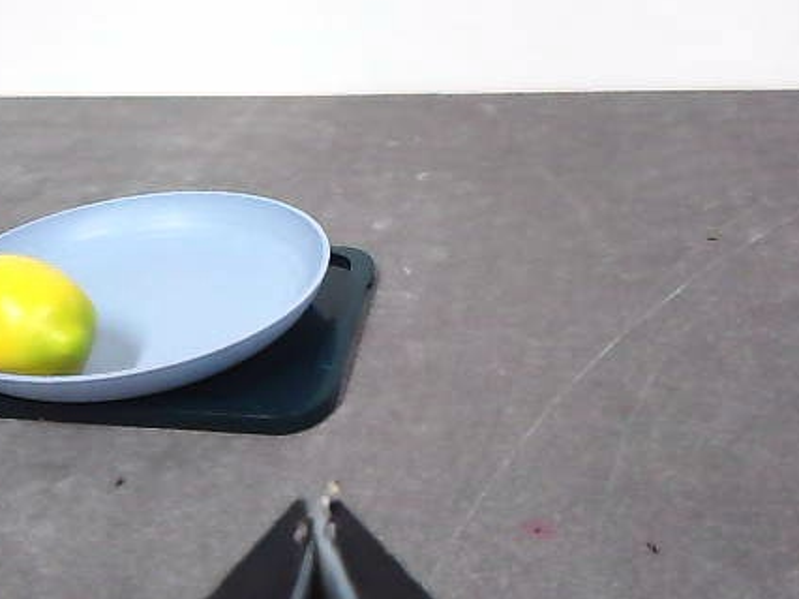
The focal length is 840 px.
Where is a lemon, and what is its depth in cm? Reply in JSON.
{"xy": [12, 314], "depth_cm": 34.7}
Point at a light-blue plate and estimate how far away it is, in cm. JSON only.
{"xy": [195, 276], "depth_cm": 44.8}
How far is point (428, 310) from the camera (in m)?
0.428
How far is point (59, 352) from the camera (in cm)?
35.6
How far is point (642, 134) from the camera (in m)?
0.622
